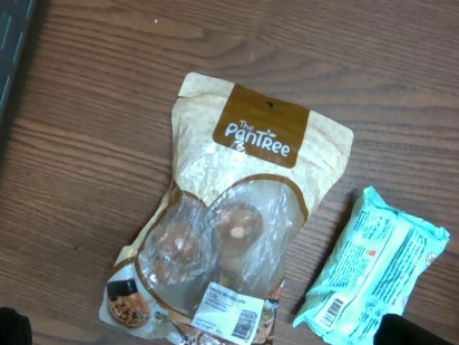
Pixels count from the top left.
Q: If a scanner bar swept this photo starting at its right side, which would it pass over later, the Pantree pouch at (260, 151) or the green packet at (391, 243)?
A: the Pantree pouch
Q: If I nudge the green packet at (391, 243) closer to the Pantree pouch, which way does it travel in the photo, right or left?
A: left
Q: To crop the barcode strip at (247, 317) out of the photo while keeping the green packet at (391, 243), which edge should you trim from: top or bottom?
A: bottom
